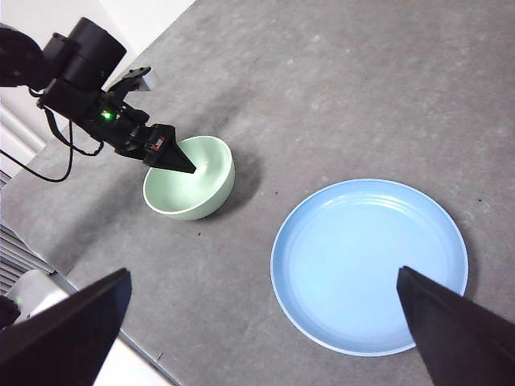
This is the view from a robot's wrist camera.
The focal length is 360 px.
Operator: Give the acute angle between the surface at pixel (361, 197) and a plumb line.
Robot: Roughly 61°
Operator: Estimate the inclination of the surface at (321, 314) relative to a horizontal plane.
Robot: Roughly 7°
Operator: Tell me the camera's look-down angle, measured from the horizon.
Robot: Roughly 50°
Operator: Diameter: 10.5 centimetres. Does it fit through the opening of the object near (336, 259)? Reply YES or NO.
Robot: YES
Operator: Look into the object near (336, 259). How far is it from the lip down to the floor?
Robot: Roughly 1.8 centimetres
